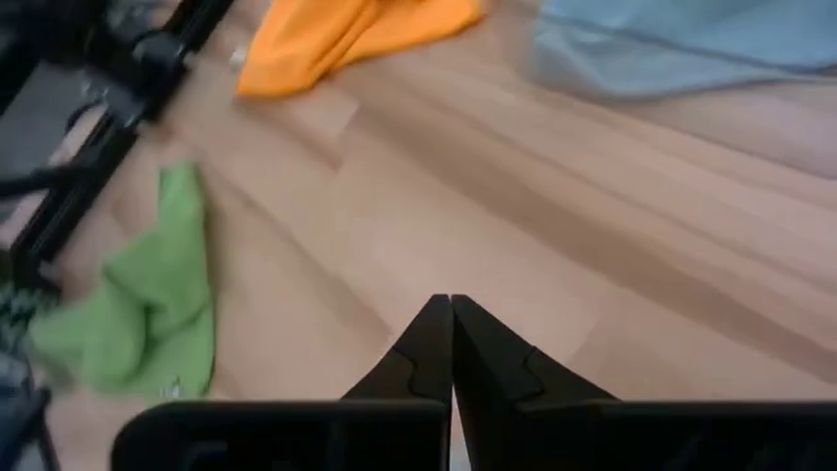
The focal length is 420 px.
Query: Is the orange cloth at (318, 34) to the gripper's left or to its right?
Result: left
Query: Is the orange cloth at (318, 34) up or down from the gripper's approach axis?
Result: up
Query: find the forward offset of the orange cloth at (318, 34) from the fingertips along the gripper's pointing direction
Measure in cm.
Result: 36.0 cm
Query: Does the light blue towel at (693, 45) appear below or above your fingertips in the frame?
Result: above
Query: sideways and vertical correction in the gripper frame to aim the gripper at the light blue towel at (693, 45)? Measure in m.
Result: 0.160 m to the right, then 0.076 m up
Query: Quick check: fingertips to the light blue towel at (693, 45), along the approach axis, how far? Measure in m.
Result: 0.187 m
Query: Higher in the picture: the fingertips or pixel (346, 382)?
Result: the fingertips
